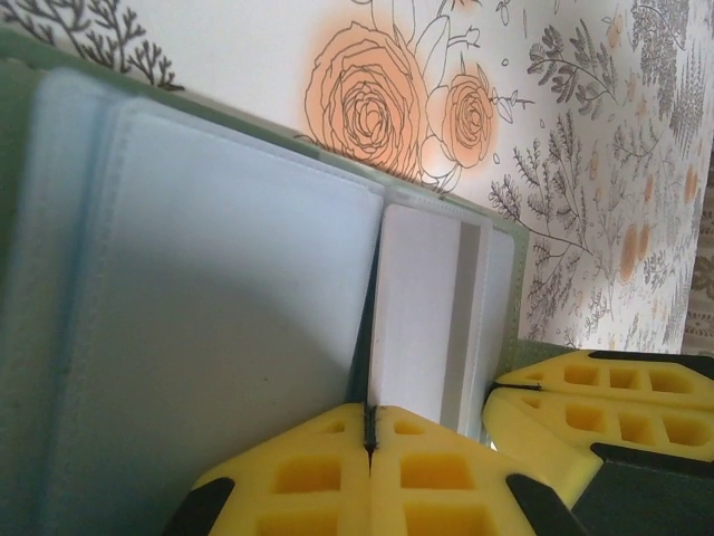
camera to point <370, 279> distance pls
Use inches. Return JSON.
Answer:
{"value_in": 3.8}
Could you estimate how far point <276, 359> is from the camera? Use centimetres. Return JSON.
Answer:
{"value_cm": 7.8}
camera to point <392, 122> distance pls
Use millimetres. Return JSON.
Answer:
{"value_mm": 103}
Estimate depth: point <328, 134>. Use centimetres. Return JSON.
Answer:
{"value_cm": 8.9}
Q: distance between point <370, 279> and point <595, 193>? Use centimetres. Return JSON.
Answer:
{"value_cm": 17.6}
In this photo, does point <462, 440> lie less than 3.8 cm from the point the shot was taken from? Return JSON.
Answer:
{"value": false}
